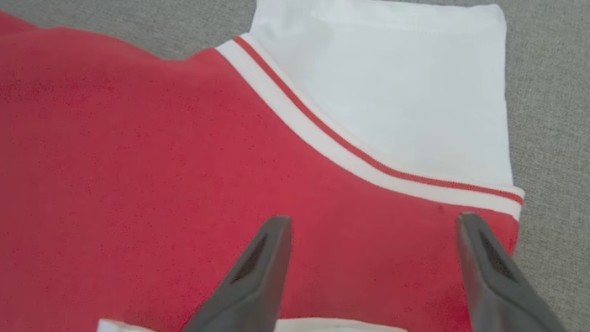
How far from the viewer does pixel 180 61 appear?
22.8 centimetres

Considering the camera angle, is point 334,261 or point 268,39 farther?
point 268,39

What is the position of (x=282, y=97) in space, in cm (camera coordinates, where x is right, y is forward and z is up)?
(-0.5, 20.9, 3.2)

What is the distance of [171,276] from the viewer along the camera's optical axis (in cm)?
18.3

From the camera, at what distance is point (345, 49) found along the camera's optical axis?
22.0 centimetres

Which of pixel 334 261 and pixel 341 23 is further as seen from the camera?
pixel 341 23

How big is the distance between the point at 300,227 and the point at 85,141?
108mm

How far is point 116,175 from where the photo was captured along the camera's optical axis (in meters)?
0.21

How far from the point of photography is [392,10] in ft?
0.75

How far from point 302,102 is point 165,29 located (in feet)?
0.28

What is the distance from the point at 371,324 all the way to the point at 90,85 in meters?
0.18

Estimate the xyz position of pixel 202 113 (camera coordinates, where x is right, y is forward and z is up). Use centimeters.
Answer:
(-4.2, 21.2, 2.4)

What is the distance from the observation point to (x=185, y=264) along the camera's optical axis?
0.604 ft

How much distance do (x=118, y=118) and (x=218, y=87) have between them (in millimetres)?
48

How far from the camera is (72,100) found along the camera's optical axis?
0.741ft

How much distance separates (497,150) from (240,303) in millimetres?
148

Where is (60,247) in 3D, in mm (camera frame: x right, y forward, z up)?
(-98, 197, -36)

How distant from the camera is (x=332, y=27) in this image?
228mm

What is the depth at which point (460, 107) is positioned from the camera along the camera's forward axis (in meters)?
0.19

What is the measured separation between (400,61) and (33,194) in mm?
180
